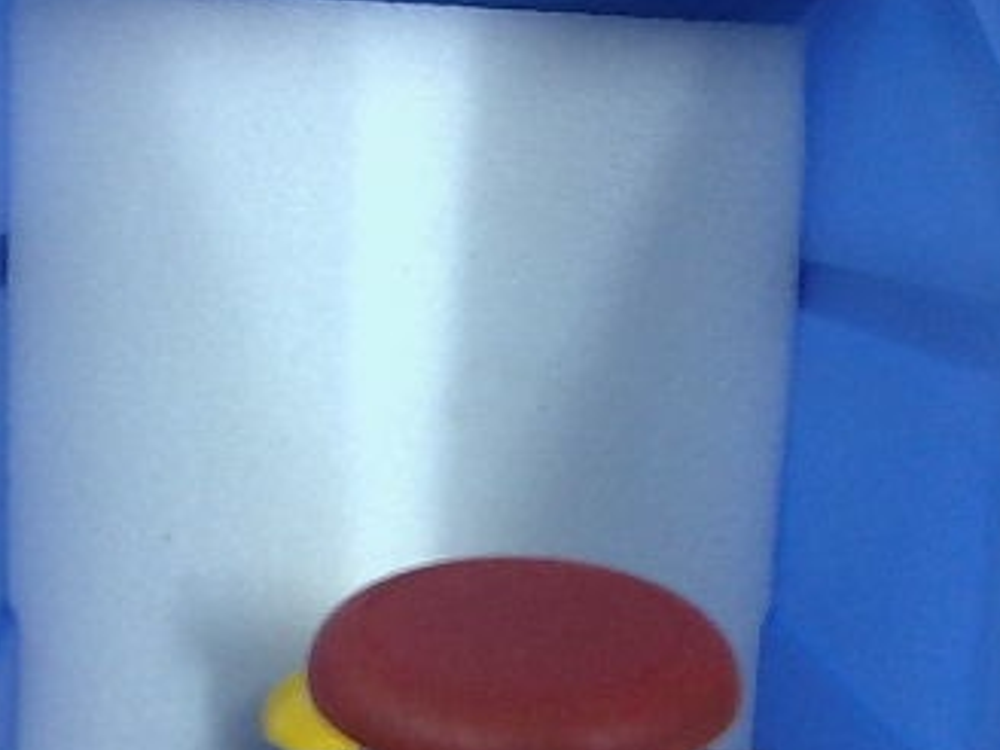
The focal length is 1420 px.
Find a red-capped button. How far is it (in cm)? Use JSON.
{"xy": [525, 684], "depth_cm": 13.4}
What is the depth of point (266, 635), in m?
0.318
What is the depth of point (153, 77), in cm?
29.9
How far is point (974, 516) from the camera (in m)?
0.251
